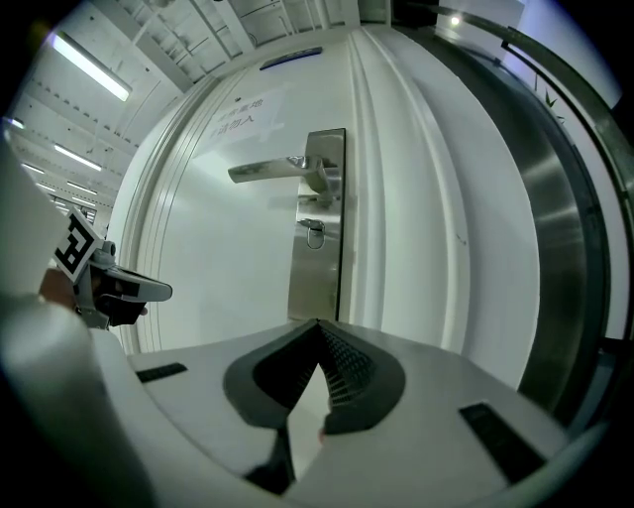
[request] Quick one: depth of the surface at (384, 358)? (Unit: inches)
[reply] The camera is 2.3 inches from the surface at (384, 358).
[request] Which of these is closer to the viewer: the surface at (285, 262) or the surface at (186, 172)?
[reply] The surface at (285, 262) is closer.
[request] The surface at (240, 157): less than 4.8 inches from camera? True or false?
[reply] False.
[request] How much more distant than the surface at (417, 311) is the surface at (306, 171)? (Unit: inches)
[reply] My estimate is 1.5 inches.
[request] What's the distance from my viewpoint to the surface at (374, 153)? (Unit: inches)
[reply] It's about 7.1 inches away.
